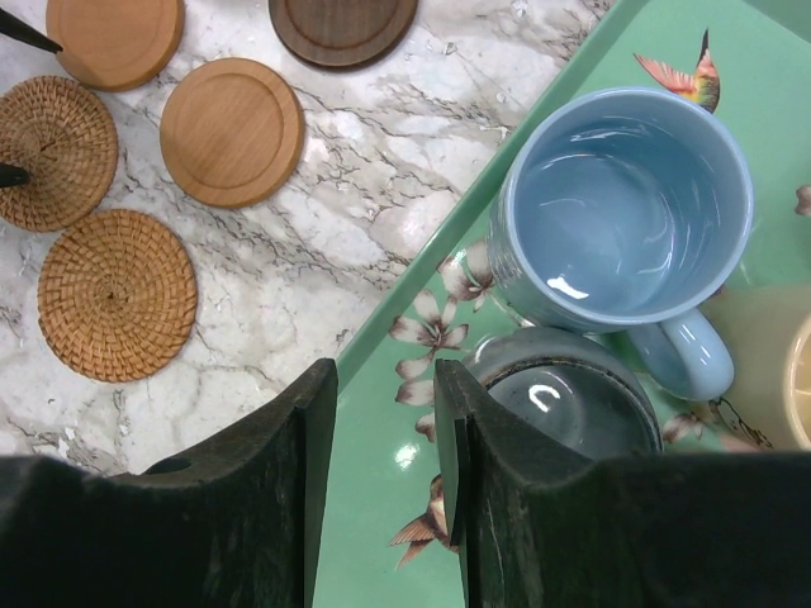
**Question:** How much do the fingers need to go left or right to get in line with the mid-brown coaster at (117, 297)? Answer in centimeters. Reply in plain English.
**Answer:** The lateral offset of the mid-brown coaster at (117, 297) from the gripper fingertips is 17.1 cm left.

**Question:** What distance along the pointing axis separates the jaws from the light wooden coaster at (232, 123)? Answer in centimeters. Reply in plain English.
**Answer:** The approach-axis offset between the TCP and the light wooden coaster at (232, 123) is 19.4 cm.

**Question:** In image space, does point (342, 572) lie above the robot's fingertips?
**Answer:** No.

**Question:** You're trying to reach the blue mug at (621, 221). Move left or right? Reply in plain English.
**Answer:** In this image, the blue mug at (621, 221) sits on the gripper's right.

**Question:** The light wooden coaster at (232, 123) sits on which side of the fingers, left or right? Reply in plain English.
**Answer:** In this image, the light wooden coaster at (232, 123) sits on the gripper's left.

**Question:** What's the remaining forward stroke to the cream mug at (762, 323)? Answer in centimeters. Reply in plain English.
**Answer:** In the gripper's forward direction, the gap from the tips to the cream mug at (762, 323) measures 3.5 cm.

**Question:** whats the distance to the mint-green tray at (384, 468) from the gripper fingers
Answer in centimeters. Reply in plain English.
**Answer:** The mint-green tray at (384, 468) lies roughly 15.5 cm from the fingertips.

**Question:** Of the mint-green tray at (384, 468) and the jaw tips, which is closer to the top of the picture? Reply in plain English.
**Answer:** The jaw tips are closer to the top edge than the mint-green tray at (384, 468).

